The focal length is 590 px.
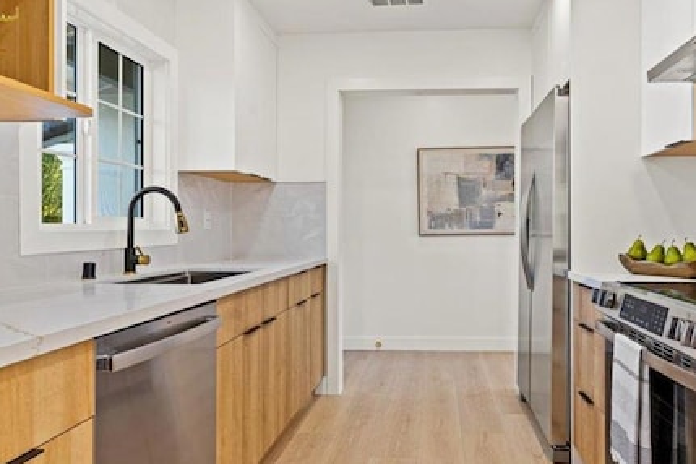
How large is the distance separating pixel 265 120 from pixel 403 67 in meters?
1.01

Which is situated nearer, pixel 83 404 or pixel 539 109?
pixel 83 404

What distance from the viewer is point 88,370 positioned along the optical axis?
1.36m

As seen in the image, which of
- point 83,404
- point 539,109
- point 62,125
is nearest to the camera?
point 83,404

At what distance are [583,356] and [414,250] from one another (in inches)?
120

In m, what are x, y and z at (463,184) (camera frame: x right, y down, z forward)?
(1.07, -0.44, 5.40)

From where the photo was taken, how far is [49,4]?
1784mm

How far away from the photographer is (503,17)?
3.75 meters

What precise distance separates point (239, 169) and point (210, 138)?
0.23 meters

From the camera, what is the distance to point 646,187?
270cm

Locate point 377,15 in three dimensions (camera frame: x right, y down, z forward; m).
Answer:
(0.19, -1.39, 3.81)

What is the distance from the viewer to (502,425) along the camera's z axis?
3.31 m

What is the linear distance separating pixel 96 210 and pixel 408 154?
326cm

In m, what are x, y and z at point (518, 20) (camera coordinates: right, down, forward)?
(1.12, -1.39, 3.79)

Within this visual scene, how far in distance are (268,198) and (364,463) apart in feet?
6.63

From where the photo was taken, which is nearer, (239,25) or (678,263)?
(678,263)

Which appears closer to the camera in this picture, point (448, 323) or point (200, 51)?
point (200, 51)

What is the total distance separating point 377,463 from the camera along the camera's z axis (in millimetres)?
2836

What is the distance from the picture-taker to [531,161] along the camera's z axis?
336cm

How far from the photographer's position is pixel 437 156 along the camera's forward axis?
5446 mm

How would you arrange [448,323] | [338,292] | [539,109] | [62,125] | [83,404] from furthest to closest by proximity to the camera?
1. [448,323]
2. [338,292]
3. [539,109]
4. [62,125]
5. [83,404]

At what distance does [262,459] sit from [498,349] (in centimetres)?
311

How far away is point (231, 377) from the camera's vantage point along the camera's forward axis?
223 cm
